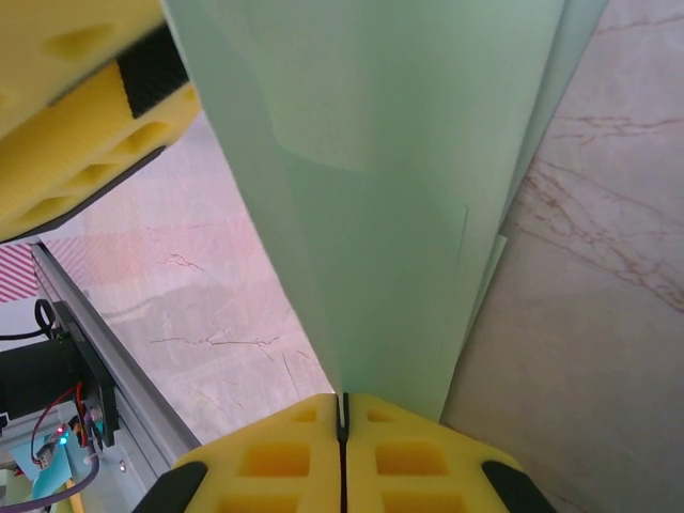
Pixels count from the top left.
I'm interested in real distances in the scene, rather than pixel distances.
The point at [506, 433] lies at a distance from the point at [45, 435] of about 46.5 centimeters.
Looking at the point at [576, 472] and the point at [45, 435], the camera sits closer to the point at [576, 472].
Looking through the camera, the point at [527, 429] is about 7.5 centimeters away.
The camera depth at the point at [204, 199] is 15.7 centimeters.
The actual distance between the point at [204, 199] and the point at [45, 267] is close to 50.8 centimeters.
